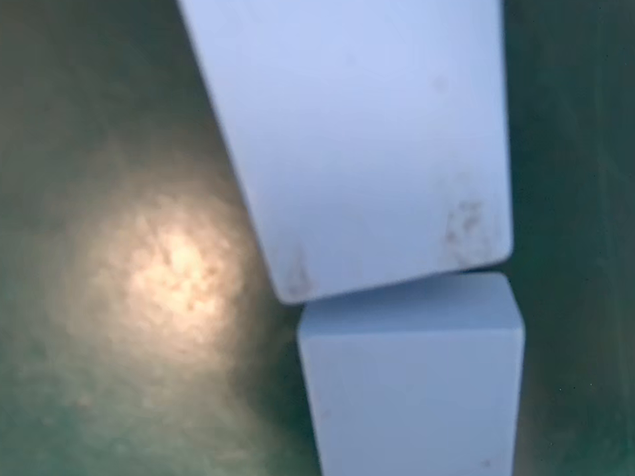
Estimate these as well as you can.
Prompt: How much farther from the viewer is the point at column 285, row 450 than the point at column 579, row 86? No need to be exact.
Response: 34 mm

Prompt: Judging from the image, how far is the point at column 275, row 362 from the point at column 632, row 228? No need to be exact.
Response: 61 mm

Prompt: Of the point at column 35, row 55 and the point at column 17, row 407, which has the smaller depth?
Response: the point at column 35, row 55

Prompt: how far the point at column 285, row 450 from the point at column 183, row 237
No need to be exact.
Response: 43 mm

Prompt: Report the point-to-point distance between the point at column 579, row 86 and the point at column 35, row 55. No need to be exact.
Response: 67 mm

